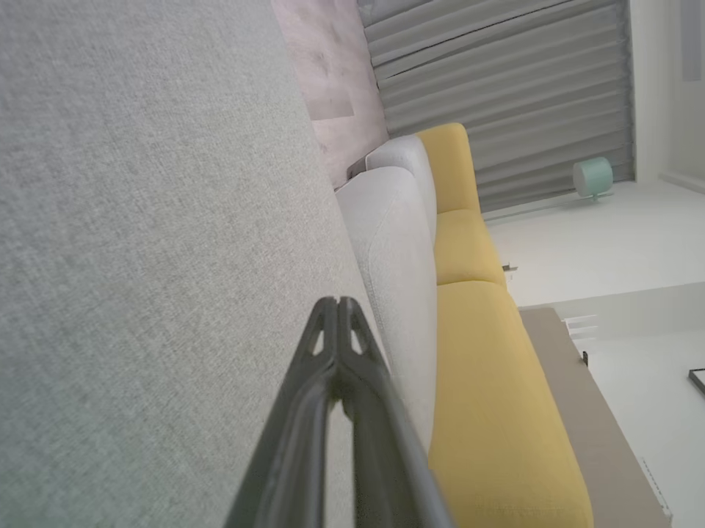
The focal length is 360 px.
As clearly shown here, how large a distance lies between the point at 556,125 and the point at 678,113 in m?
0.891

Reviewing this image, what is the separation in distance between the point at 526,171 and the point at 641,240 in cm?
141.7

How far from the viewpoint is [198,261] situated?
0.158 m

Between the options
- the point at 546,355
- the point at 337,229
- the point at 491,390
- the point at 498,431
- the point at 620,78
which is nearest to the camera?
the point at 337,229

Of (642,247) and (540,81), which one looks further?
(540,81)

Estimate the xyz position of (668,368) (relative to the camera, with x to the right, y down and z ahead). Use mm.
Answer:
(1442, 477, 1635)

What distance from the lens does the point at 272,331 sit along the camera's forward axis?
201 millimetres

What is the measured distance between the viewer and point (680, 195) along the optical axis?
9.023 feet

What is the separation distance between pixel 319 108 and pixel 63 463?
5.559 feet

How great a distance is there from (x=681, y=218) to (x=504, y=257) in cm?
113.4

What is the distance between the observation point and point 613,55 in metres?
2.983

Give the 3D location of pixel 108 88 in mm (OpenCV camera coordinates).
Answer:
(-94, -68, 133)

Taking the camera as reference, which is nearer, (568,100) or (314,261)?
(314,261)

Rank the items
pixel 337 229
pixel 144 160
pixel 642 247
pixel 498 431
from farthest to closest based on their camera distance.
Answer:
1. pixel 642 247
2. pixel 498 431
3. pixel 337 229
4. pixel 144 160

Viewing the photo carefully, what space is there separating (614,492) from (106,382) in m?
1.331

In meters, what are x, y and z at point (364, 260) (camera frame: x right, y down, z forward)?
(0.021, -0.006, 0.643)

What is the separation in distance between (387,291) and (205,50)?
517 mm

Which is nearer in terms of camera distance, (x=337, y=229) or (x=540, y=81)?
(x=337, y=229)

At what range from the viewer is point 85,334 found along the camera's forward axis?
0.107m

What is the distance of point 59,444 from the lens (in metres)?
0.094

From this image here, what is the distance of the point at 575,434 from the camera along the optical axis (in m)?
1.177

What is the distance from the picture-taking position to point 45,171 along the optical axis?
0.105 m

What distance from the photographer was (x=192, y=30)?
0.636ft
